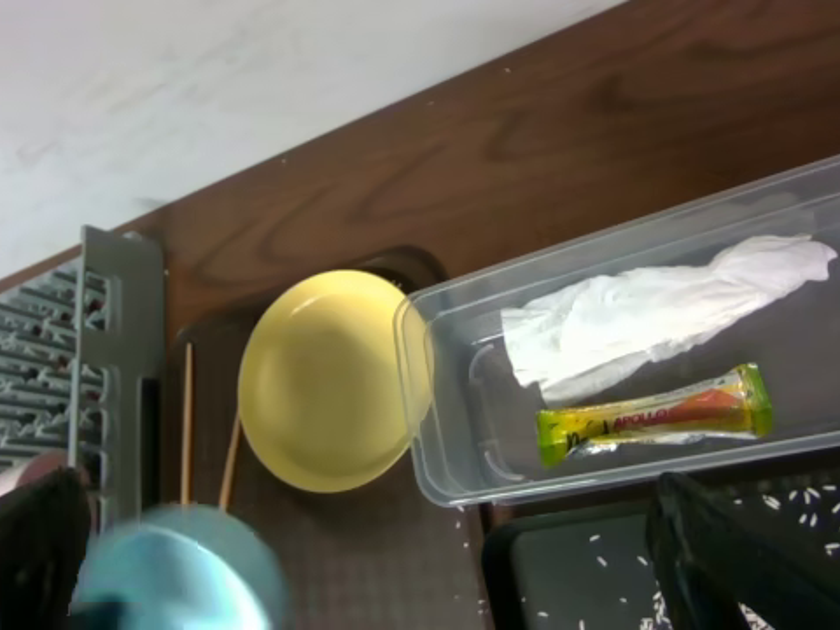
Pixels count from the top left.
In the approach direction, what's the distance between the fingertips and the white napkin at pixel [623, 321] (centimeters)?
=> 26.4 centimeters in the pointing direction.
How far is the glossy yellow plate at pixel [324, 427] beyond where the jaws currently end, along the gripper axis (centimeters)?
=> I'd say 32.8 centimeters.
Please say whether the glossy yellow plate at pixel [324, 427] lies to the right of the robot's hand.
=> nope
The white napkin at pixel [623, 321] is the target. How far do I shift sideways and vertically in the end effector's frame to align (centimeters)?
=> You'd move 17.0 centimeters right and 8.7 centimeters down.
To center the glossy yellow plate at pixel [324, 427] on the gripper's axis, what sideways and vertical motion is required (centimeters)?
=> Move 3.3 centimeters left and 21.8 centimeters down.
